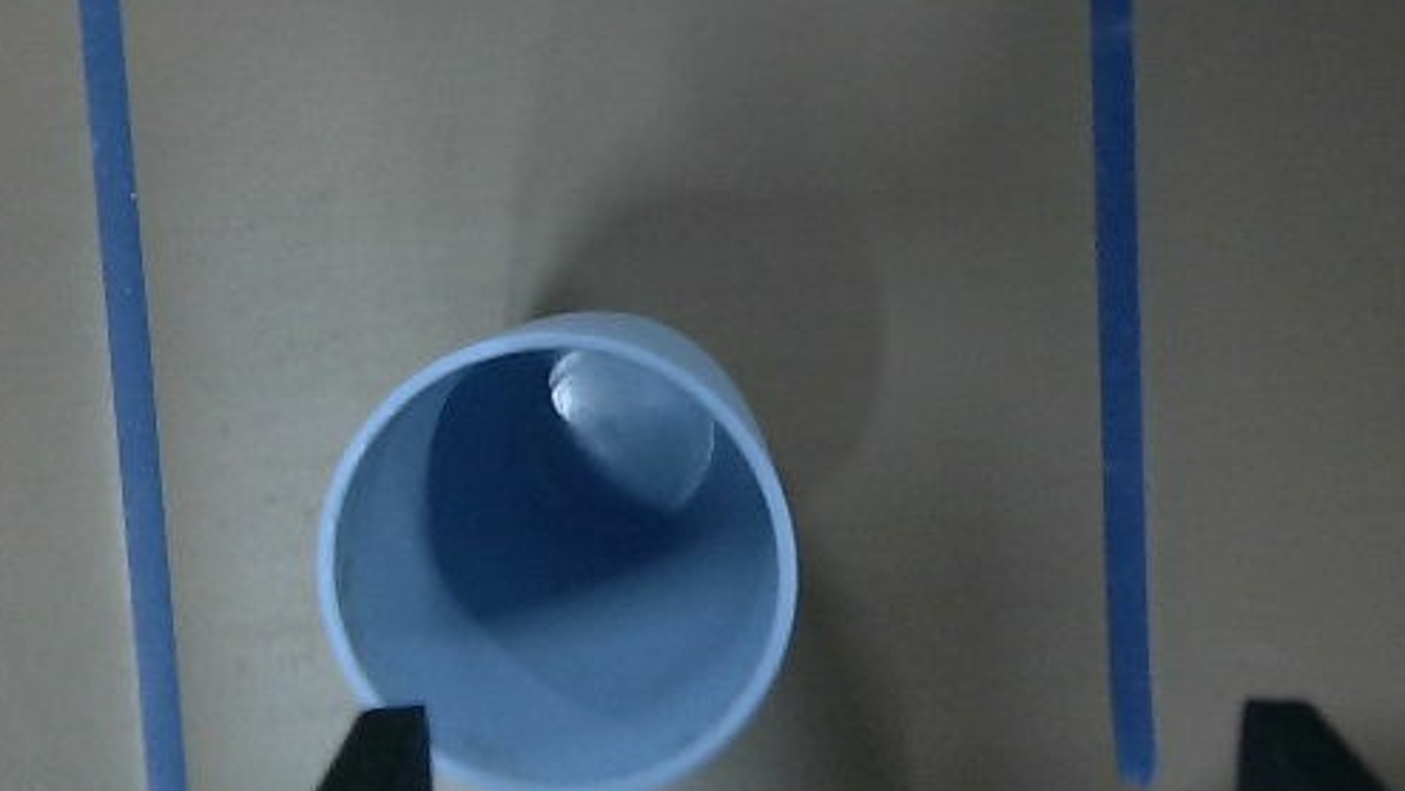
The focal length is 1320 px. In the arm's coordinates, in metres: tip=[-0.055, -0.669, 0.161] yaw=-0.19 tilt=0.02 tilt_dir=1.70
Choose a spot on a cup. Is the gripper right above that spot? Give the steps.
Cup: pixel (564, 553)
Going straight down, the gripper lands at: (795, 425)
Gap right in the image ≈ -0.054 m
Gap up in the image ≈ -0.026 m
Image right, in the arm's axes = (cos(yaw), sin(yaw)) = (cos(-0.19), sin(-0.19)) = (0.982, -0.189)
Image up, in the arm's axes = (-sin(yaw), cos(yaw)) = (0.189, 0.982)
Move = gap right × image right + gap up × image up = -0.054 × (0.982, -0.189) + (-0.026) × (0.189, 0.982) = (-0.058, -0.015) m
New position = tip + move = (-0.055, -0.669) + (-0.058, -0.015) = (-0.113, -0.684) m
Distance to move = √((-0.058)² + (-0.015)²) = 0.060 m
Lined up (within 0.02 m)? 0.060 ≥ 0.02, so no
